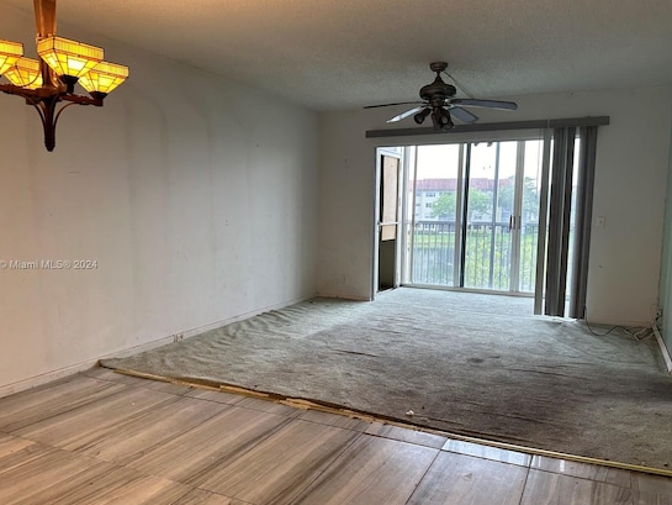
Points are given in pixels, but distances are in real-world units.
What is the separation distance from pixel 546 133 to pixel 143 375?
14.8 ft

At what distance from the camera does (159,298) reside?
170 inches

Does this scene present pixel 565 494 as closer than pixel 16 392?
Yes

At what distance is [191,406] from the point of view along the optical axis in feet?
10.2

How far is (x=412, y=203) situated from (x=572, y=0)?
4735 mm

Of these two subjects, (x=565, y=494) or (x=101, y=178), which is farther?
(x=101, y=178)

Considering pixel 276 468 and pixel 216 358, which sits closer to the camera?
pixel 276 468

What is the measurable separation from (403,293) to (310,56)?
3.78 metres

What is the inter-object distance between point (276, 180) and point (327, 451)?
374 cm

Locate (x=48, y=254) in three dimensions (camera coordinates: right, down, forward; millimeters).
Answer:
(-1909, 17, 3439)

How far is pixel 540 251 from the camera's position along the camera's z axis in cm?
551

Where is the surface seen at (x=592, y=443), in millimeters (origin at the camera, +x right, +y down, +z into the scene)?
(1291, 962, 2591)

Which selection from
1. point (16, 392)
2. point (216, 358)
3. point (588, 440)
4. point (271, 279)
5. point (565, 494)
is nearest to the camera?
point (565, 494)

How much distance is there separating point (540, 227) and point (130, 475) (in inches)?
181

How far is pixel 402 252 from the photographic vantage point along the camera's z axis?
7.68 m

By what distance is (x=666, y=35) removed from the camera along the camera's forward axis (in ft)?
11.6

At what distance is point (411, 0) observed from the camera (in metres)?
2.99

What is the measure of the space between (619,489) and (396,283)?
17.7 feet

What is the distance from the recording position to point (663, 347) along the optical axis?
4273 mm

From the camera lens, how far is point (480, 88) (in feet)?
16.7

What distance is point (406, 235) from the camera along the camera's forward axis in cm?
766

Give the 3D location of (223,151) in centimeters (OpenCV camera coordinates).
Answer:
(-107, -96, 495)

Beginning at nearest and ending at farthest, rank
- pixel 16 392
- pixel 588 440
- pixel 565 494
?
pixel 565 494
pixel 588 440
pixel 16 392
